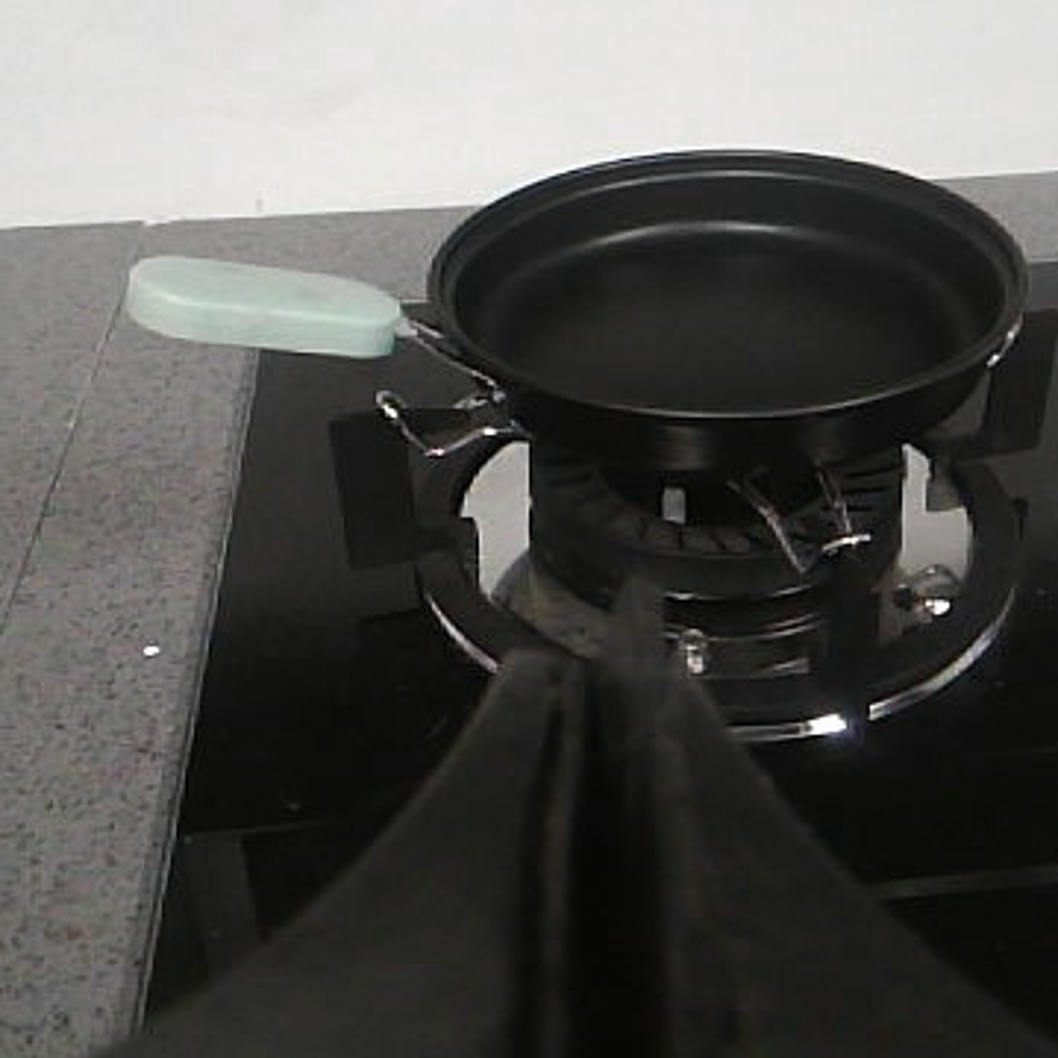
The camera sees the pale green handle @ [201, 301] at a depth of 0.33 m.
